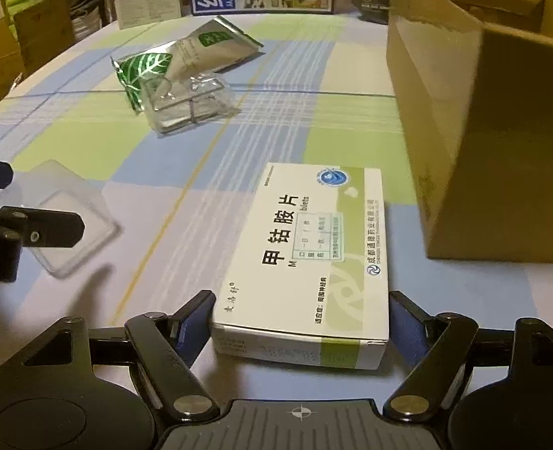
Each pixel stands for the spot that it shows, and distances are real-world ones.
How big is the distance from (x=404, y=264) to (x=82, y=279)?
0.188 meters

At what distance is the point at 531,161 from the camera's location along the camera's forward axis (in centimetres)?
14.3

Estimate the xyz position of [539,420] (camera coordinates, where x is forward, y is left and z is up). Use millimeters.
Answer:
(44, -43, -34)

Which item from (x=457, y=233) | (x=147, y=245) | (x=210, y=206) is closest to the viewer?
(x=457, y=233)

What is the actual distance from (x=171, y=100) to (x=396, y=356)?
0.930 ft

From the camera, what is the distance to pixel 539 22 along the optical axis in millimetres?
333

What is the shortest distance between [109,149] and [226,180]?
5.00 inches

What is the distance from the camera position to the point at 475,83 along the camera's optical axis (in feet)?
0.414

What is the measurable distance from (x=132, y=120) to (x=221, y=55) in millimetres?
139

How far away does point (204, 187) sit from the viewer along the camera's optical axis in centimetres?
25.8

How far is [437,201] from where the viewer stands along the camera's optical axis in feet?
0.594

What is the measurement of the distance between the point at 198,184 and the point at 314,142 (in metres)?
0.100

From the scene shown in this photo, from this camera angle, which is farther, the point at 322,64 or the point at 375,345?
the point at 322,64

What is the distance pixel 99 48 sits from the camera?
1.808 ft

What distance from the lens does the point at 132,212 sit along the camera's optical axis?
0.242 metres

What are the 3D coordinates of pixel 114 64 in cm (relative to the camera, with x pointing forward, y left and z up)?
(36.1, 18.5, 17.6)

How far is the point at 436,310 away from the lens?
0.572 ft

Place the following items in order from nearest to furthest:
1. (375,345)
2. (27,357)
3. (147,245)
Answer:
(27,357) < (375,345) < (147,245)

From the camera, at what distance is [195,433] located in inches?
2.09

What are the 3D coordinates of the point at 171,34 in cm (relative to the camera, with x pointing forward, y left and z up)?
(55.9, 18.3, 32.0)

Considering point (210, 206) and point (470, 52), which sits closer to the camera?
point (470, 52)

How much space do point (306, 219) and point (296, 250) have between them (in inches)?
0.72

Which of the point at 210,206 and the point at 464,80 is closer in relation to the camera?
the point at 464,80
